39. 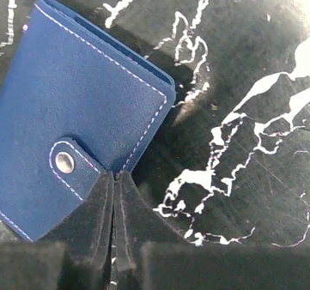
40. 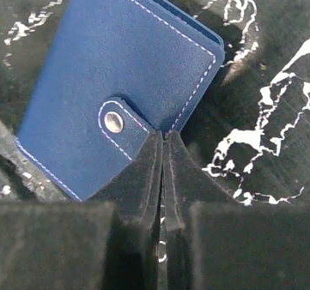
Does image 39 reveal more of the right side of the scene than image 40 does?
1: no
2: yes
2
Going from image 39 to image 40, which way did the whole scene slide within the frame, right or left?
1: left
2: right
2
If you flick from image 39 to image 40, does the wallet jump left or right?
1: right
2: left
1
